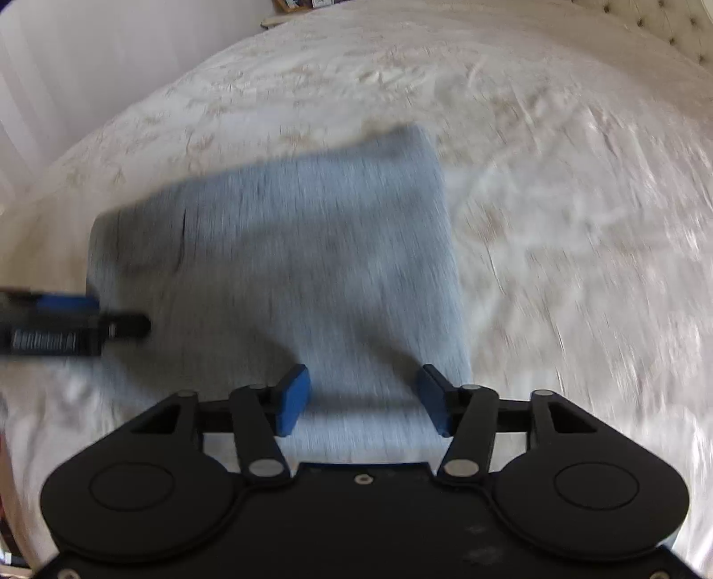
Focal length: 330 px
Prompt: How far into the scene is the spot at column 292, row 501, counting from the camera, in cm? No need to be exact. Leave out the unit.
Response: 5

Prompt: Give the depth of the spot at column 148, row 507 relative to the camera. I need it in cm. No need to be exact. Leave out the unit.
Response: 4

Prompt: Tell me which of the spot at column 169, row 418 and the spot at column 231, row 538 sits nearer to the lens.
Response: spot at column 231, row 538

